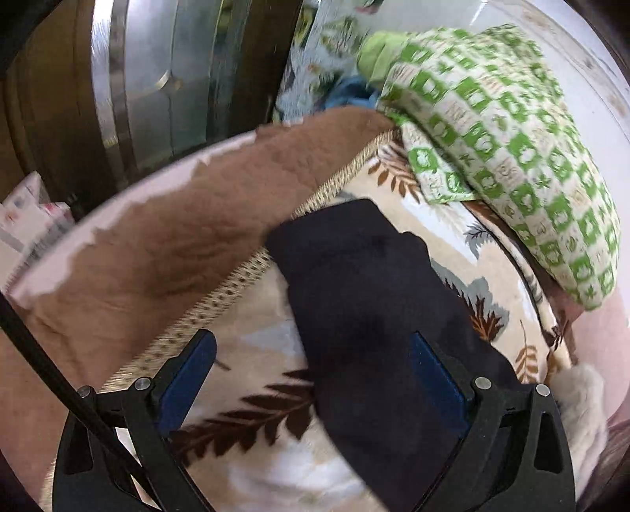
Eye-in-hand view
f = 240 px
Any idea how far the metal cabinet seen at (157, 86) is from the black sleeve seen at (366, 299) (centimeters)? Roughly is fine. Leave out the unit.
58
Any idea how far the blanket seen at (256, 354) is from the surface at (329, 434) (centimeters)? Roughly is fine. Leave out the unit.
7
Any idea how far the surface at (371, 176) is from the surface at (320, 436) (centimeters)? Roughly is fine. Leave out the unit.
27
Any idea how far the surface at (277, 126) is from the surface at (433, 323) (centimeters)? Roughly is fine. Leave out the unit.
26
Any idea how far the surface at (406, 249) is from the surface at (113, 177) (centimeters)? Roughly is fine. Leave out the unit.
62
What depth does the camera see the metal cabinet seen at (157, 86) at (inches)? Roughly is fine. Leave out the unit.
13
